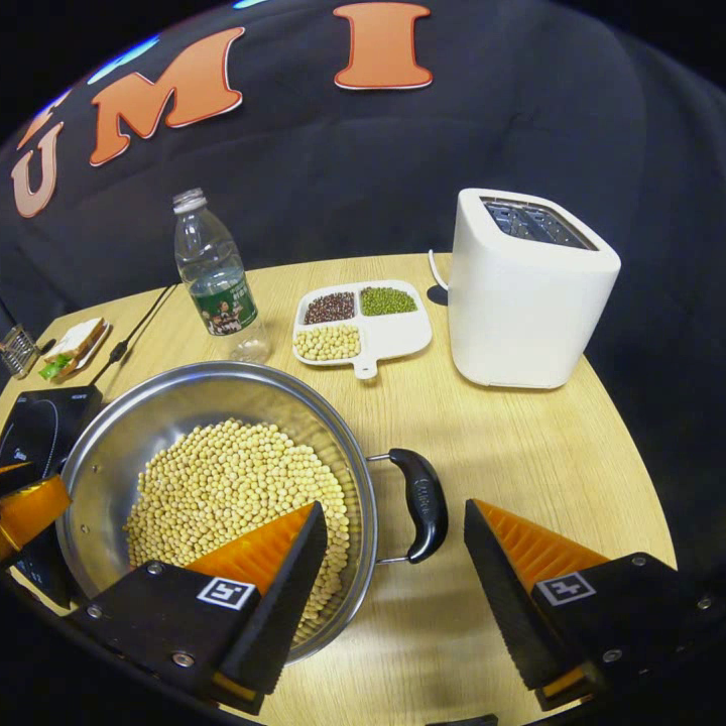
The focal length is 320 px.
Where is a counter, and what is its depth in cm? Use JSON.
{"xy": [529, 454], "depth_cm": 24.4}
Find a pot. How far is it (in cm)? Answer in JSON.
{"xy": [217, 484], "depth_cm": 21.7}
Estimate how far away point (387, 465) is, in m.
0.25
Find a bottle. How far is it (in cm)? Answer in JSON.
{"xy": [212, 272], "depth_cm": 24.8}
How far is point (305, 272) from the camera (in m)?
0.50
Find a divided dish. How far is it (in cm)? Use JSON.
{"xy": [363, 323], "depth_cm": 35.9}
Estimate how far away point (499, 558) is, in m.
0.09
